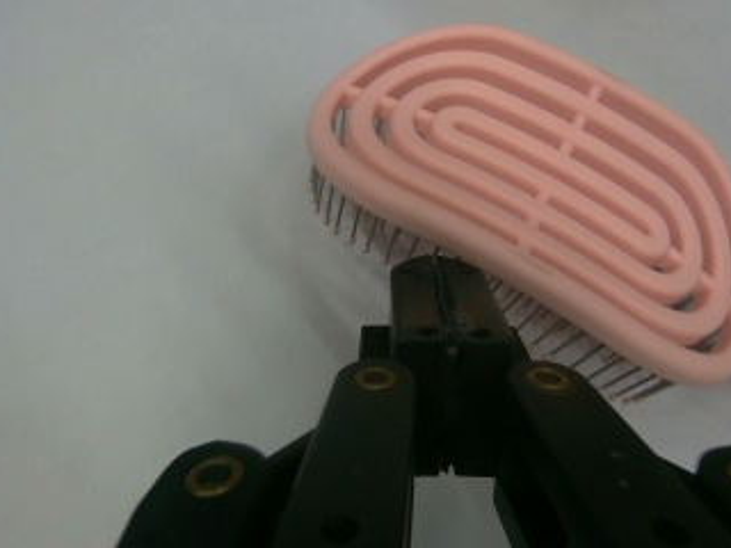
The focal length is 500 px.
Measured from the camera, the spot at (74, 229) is 0.128 m away.
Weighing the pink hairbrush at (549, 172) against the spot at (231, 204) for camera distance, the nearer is the pink hairbrush at (549, 172).
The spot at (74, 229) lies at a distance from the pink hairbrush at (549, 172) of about 0.115 m.
